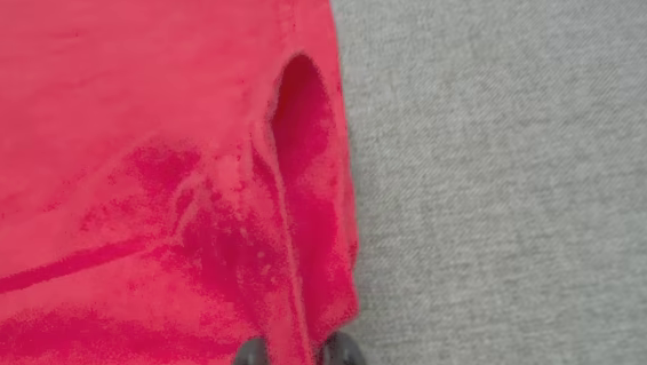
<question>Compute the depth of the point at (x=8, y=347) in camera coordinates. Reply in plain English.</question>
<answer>The depth of the point at (x=8, y=347) is 4.9 inches.</answer>
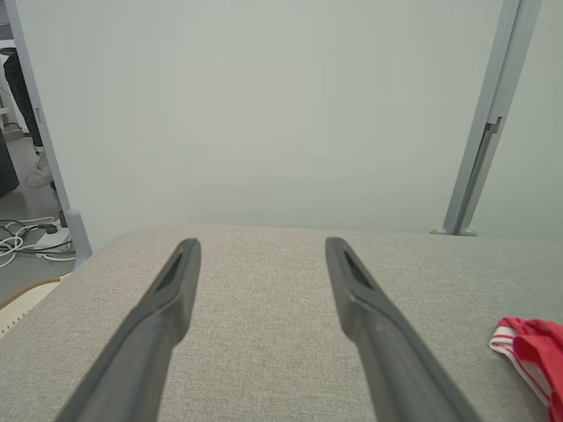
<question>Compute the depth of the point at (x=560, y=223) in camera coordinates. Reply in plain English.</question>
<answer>The depth of the point at (x=560, y=223) is 29.4 inches.</answer>
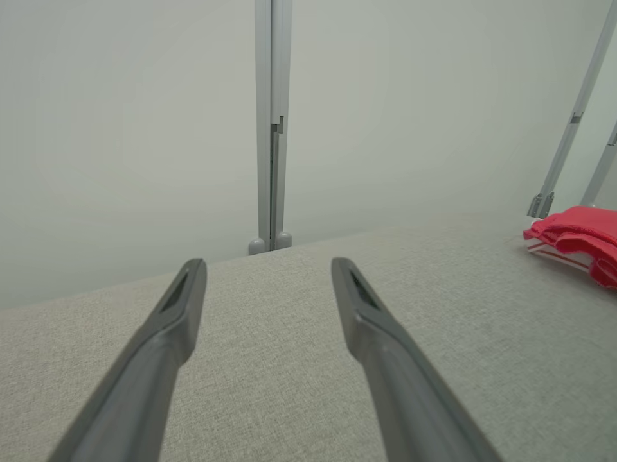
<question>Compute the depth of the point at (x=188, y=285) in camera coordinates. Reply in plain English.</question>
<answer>The depth of the point at (x=188, y=285) is 3.3 inches.</answer>
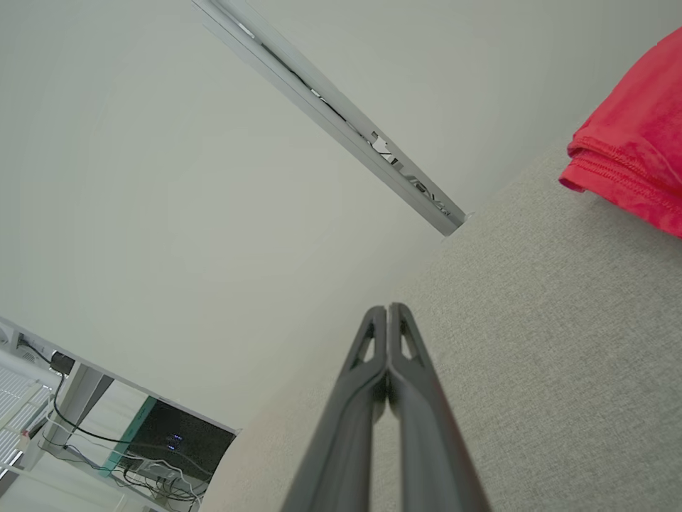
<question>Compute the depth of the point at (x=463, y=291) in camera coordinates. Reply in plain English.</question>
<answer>The depth of the point at (x=463, y=291) is 13.3 inches.</answer>
